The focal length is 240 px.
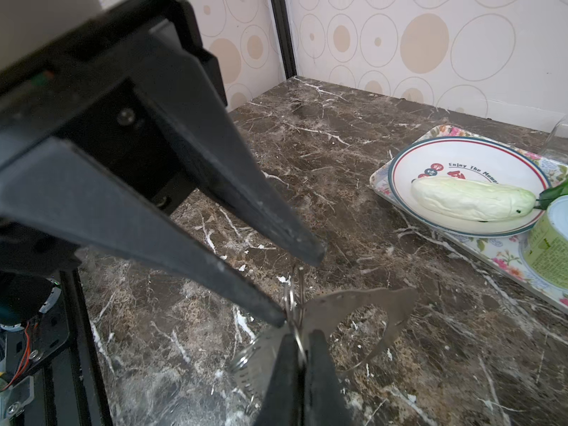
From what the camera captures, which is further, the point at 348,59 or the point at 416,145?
the point at 348,59

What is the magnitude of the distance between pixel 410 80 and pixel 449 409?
59.6 centimetres

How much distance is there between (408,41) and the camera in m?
0.505

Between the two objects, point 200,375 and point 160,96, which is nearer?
point 160,96

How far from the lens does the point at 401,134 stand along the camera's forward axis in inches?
18.07

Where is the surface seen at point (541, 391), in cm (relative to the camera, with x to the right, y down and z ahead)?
(22.3, 14.4, 18.8)

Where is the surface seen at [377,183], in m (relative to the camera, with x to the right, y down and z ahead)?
(0.149, -0.044, 0.363)

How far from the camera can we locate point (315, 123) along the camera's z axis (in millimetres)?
555

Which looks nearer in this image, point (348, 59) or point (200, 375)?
point (200, 375)

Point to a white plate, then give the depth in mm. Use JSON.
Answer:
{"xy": [461, 155], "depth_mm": 364}

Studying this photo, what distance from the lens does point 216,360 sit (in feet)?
0.899

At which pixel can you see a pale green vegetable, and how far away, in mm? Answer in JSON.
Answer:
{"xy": [471, 200], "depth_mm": 268}

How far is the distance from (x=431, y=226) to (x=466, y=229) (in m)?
0.037

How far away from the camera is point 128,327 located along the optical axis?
0.329 meters

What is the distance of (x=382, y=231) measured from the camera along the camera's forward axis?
0.327 meters

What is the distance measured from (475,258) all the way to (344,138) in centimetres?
31.2

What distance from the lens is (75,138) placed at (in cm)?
7.1

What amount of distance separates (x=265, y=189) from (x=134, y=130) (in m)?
0.048

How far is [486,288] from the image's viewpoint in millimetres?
249

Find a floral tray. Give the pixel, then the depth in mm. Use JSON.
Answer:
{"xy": [502, 262], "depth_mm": 259}

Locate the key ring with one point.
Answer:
[295, 320]
